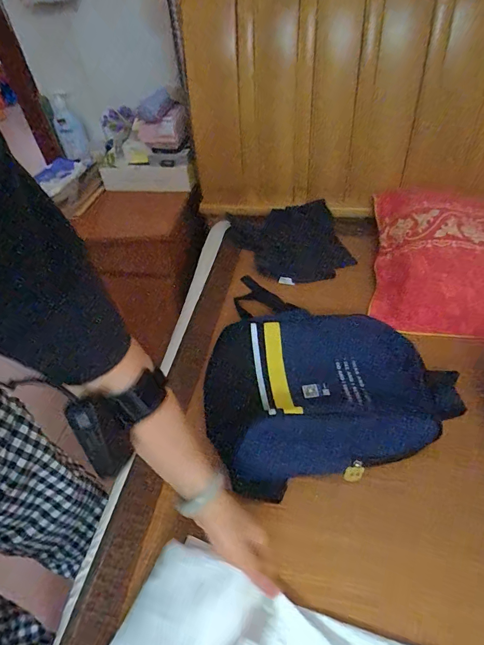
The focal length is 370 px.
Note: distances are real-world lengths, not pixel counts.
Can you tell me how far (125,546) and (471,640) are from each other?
17.25 inches

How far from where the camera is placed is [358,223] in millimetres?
976

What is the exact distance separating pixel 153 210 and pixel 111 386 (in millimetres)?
814

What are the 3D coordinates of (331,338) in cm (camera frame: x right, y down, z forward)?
(16.3, 3.0, 67.9)

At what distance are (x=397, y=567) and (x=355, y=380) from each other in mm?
273

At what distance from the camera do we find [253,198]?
1.03 metres

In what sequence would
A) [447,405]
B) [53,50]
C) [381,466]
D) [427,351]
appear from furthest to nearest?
[53,50]
[427,351]
[447,405]
[381,466]

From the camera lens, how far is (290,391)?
0.65 metres

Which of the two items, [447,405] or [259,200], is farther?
[259,200]

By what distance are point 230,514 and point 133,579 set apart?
0.728 ft

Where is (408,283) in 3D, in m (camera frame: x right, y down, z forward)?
(0.337, -0.079, 0.754)

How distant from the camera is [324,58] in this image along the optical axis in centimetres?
92.8

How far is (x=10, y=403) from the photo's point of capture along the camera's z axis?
0.49 m

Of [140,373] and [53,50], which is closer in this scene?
[140,373]

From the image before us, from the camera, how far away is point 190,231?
107.0cm

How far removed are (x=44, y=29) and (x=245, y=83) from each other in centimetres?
57.8

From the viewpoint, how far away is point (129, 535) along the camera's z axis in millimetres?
524

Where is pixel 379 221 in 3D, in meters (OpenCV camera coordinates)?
(0.323, -0.237, 0.879)

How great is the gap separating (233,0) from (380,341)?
831 millimetres

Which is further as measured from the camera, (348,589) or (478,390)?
(478,390)

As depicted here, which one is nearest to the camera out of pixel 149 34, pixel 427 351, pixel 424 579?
pixel 424 579

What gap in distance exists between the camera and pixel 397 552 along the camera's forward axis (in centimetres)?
50.3

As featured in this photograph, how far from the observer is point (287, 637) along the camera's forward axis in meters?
0.42
